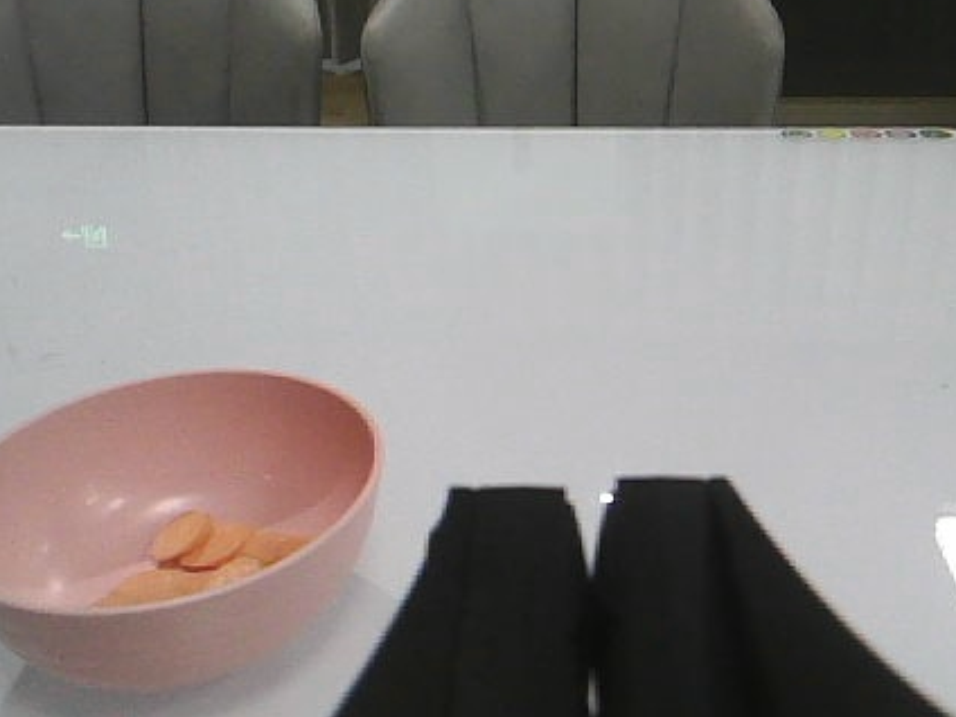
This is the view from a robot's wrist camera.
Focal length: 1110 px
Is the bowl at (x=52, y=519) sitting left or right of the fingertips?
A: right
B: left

B

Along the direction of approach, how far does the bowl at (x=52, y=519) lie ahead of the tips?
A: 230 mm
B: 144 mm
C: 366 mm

A

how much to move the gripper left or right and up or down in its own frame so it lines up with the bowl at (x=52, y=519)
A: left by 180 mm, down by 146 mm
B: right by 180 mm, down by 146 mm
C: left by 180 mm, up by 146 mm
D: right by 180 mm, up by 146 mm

A

